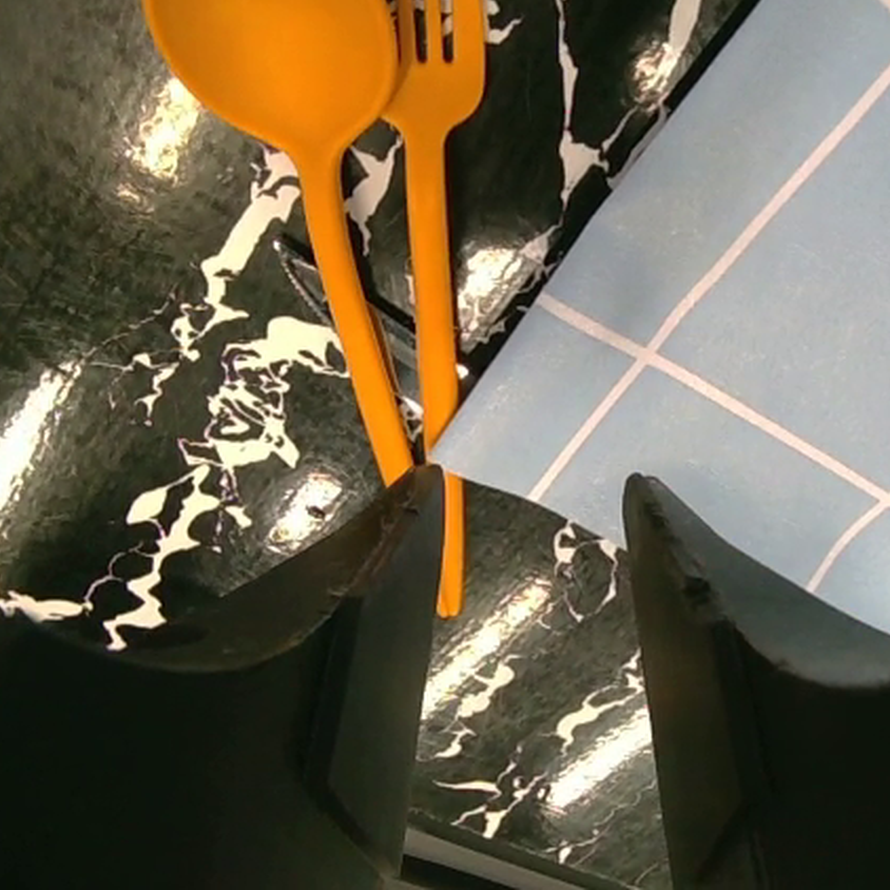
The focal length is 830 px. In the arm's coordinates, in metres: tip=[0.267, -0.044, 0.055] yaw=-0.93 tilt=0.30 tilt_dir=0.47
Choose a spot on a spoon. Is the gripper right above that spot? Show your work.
Spoon: at (268, 15)
Spot straight below the gripper: (528, 386)
Error right in the image ≈ -0.043 m
Error up in the image ≈ 0.076 m
Image right, in the arm's axes = (cos(yaw), sin(yaw)) = (cos(-0.93), sin(-0.93)) = (0.598, -0.802)
Image up, in the arm's axes = (-sin(yaw), cos(yaw)) = (0.802, 0.598)
Move = error right · image right + error up · image up = -0.043 · (0.598, -0.802) + 0.076 · (0.802, 0.598) = (0.035, 0.080) m
Target = tip + move = (0.267, -0.044) + (0.035, 0.080) = (0.302, 0.036) m
Distance to move = √(0.035² + 0.080²) = 0.087 m
Lined up (within 0.02 m)? 0.087 ≥ 0.02, so no
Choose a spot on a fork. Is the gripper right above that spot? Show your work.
Fork: at (437, 98)
Spot straight below the gripper: (528, 386)
Error right in the image ≈ -0.017 m
Error up in the image ≈ 0.061 m
Image right, in the arm's axes = (cos(yaw), sin(yaw)) = (cos(-0.93), sin(-0.93)) = (0.598, -0.802)
Image up, in the arm's axes = (-sin(yaw), cos(yaw)) = (0.802, 0.598)
Move = error right · image right + error up · image up = -0.017 · (0.598, -0.802) + 0.061 · (0.802, 0.598) = (0.039, 0.050) m
Target = tip + move = (0.267, -0.044) + (0.039, 0.050) = (0.306, 0.006) m
Distance to move = √(0.039² + 0.050²) = 0.063 m
Lined up (within 0.02 m)? 0.063 ≥ 0.02, so no
